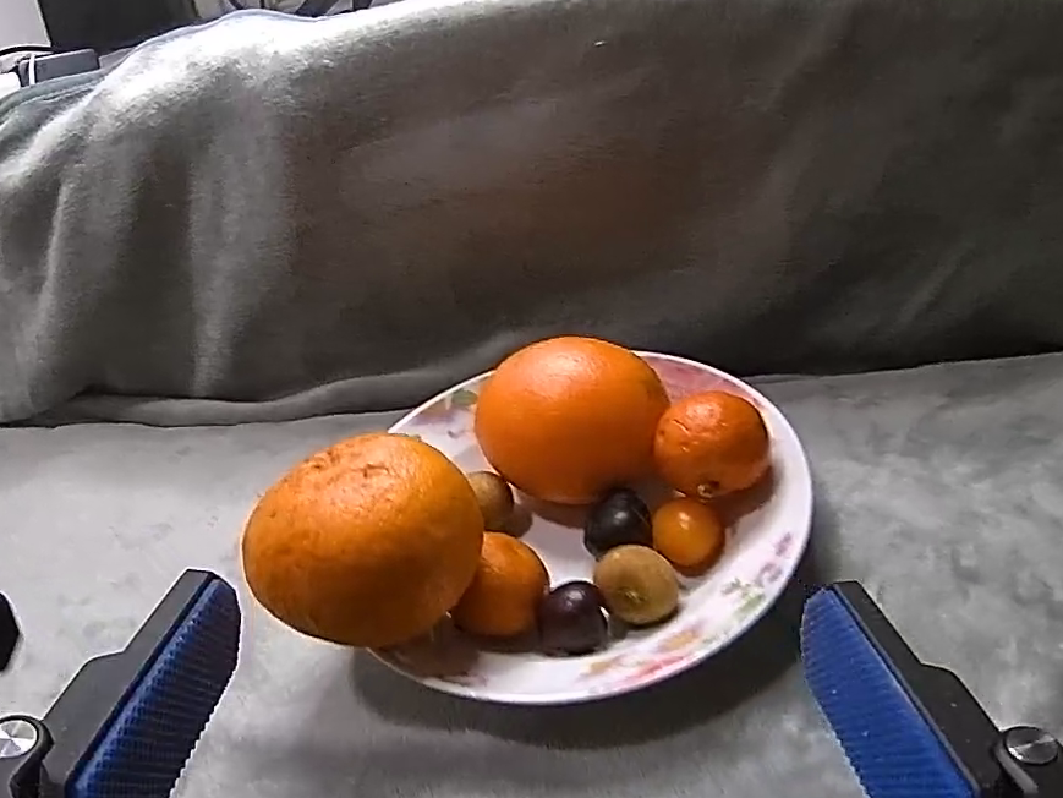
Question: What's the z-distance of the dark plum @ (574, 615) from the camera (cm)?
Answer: 22.8 cm.

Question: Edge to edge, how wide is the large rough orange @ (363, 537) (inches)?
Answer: 2.7 in.

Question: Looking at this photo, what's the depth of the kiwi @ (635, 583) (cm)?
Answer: 23.4 cm.

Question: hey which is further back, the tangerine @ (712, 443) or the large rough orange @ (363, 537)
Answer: The tangerine.

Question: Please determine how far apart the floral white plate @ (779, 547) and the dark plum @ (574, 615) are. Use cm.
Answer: 7.0 cm.

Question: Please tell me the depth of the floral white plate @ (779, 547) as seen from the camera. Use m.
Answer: 0.229 m.

